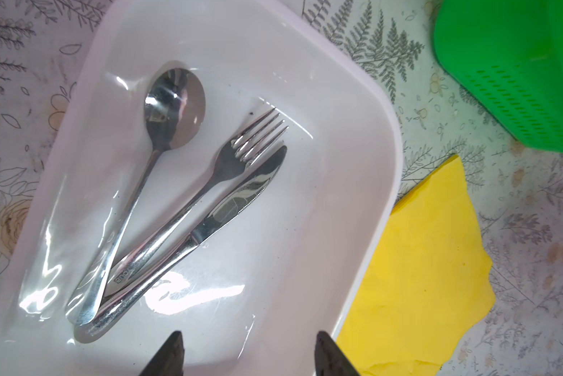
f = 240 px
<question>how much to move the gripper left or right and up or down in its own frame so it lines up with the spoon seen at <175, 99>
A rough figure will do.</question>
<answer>In the gripper's frame, pointing the fingers straight at the spoon seen at <175, 99> calls for a shift of 0.04 m left and 0.08 m up.</answer>
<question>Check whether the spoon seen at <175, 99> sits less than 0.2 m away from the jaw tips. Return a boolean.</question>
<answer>True</answer>
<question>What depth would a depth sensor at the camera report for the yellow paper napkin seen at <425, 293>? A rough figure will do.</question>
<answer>The yellow paper napkin seen at <425, 293> sits about 0.26 m away.</answer>
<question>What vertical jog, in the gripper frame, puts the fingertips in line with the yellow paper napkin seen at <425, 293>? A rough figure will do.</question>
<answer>The gripper's vertical error to the yellow paper napkin seen at <425, 293>, expressed in its own frame, is 0.11 m down.</answer>
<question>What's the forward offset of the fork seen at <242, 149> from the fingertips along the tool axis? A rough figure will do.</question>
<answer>0.12 m or so.</answer>
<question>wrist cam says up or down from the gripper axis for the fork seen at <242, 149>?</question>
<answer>Camera frame says up.</answer>
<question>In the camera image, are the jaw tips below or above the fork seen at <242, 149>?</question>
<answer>The jaw tips appear below the fork seen at <242, 149> in the camera image.</answer>
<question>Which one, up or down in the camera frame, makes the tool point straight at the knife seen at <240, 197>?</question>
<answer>Needs to go up.</answer>
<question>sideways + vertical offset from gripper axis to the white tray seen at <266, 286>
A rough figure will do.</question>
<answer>The alignment correction needed for the white tray seen at <266, 286> in the gripper's frame is 0.02 m right and 0.06 m down.</answer>
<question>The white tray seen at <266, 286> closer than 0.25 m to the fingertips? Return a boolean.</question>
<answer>True</answer>
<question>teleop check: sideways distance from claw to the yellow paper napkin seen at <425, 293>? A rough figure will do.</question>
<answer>It's 0.19 m right.</answer>
